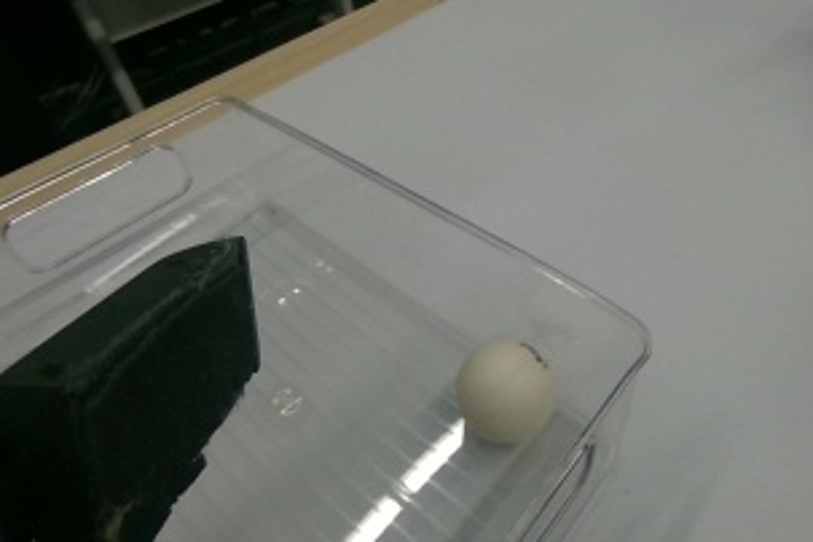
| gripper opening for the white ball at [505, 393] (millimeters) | 38 |
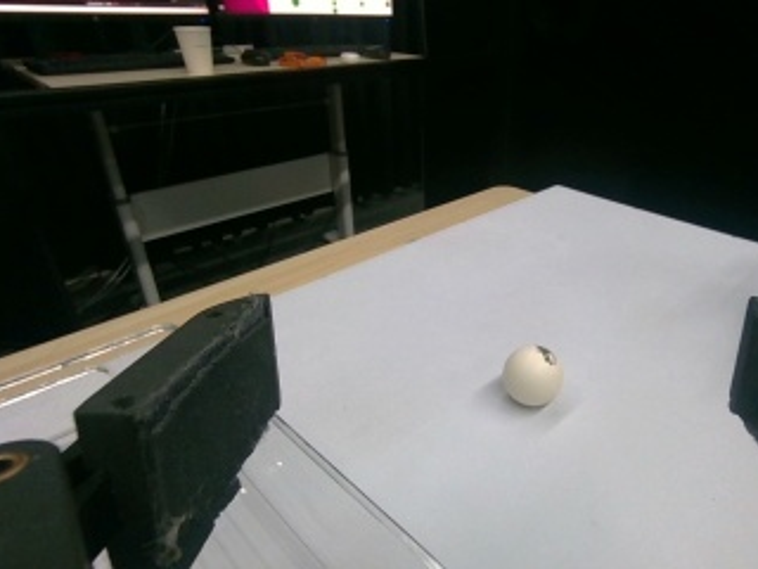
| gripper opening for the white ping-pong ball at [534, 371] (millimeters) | 38 |
